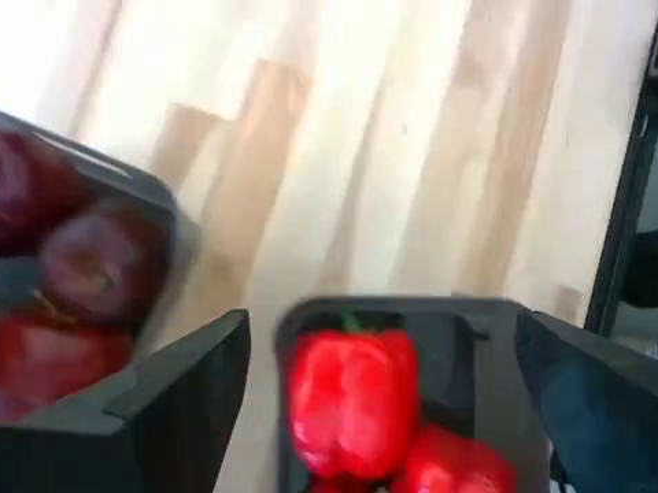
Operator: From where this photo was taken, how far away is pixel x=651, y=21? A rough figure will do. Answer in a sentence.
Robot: I'd say 13 inches.
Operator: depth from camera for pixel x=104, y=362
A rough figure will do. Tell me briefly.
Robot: Roughly 9 inches from the viewpoint.
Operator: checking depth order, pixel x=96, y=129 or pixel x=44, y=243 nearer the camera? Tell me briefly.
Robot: Looks like pixel x=44, y=243.
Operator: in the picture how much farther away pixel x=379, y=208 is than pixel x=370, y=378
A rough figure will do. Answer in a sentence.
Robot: I'd say 3 inches.
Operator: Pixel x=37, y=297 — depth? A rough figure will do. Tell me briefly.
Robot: Roughly 9 inches.
